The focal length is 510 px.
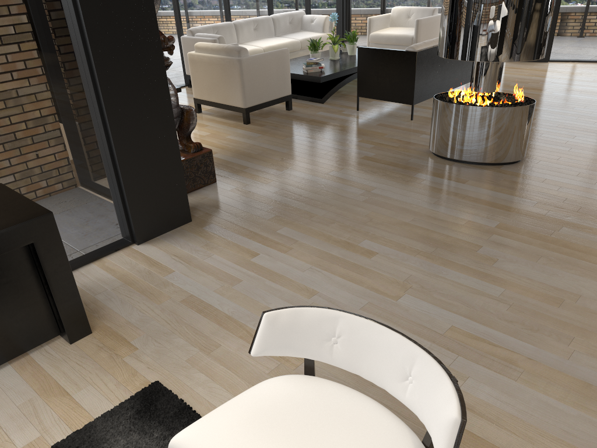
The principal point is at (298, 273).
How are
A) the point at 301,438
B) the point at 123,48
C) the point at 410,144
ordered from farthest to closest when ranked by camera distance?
the point at 410,144 > the point at 123,48 > the point at 301,438

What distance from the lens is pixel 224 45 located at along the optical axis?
602 cm

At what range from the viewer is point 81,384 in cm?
251

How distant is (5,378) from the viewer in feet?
8.45

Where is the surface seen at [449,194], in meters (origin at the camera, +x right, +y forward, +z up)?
(1.24, 4.21, 0.64)

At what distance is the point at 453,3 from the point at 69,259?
142 inches

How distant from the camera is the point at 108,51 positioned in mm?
3095

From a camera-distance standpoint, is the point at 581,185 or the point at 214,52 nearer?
the point at 581,185

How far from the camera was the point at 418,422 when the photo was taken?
222 cm

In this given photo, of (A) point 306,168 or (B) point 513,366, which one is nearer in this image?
(B) point 513,366

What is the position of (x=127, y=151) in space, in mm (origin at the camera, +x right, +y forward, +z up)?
(-1129, 3407, 803)

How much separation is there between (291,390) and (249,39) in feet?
25.8

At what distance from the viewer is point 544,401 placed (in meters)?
2.29

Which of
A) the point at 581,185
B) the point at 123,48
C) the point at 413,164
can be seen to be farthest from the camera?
the point at 413,164

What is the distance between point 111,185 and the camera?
3.51m

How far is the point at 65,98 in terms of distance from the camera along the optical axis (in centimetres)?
310

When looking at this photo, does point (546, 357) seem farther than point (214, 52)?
No

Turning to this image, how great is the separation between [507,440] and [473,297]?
103cm

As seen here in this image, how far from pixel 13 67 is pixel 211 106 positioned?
382 cm

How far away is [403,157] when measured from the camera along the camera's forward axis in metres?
4.99

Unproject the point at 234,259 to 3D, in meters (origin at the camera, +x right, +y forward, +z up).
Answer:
(-0.44, 3.48, 0.09)

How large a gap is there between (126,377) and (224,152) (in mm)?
3338

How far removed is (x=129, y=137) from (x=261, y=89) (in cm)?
317
